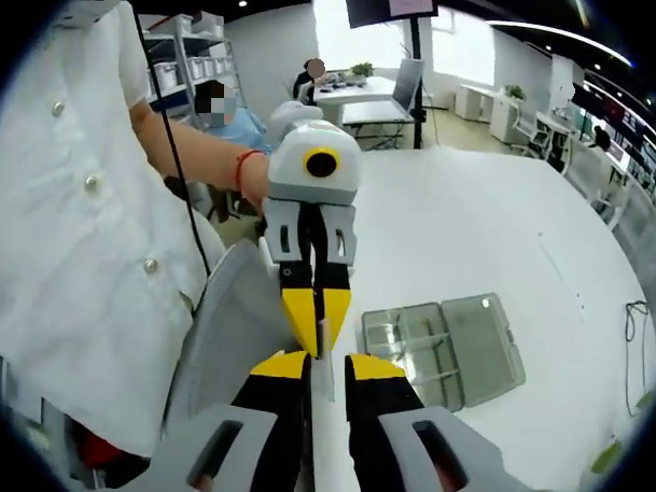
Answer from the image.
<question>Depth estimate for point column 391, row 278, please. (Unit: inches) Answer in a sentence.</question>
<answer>The distance between the lens and point column 391, row 278 is 15.3 in.</answer>
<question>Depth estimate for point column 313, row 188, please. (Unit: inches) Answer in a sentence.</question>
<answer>The distance between the lens and point column 313, row 188 is 7.2 in.</answer>
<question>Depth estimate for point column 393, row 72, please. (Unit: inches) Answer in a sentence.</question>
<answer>The distance between the lens and point column 393, row 72 is 129.3 in.</answer>
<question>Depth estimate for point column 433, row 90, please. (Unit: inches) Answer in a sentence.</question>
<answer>The distance between the lens and point column 433, row 90 is 137.5 in.</answer>
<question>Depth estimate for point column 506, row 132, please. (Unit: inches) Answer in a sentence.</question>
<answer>The distance between the lens and point column 506, row 132 is 92.8 in.</answer>
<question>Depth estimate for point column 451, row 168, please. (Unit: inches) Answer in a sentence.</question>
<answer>The distance between the lens and point column 451, row 168 is 25.1 in.</answer>
